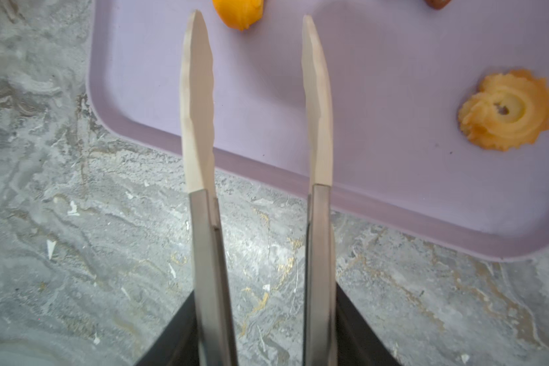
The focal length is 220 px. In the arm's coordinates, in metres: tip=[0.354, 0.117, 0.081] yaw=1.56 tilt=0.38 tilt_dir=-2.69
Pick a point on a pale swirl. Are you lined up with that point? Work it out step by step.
Pale swirl: pixel (507, 109)
Where the gripper would land: (292, 229)
Gap right in the image ≈ 0.117 m
Gap up in the image ≈ 0.076 m
Image right, in the arm's axes = (cos(yaw), sin(yaw)) = (cos(1.56), sin(1.56)) = (0.011, 1.000)
Image up, in the arm's axes = (-sin(yaw), cos(yaw)) = (-1.000, 0.011)
Move = gap right × image right + gap up × image up = 0.117 × (0.011, 1.000) + 0.076 × (-1.000, 0.011) = (-0.075, 0.118) m
New position = tip + move = (0.354, 0.117) + (-0.075, 0.118) = (0.279, 0.235) m
Distance to move = √((-0.075)² + 0.118²) = 0.140 m
Lined up (within 0.02 m)? 0.140 ≥ 0.02, so no
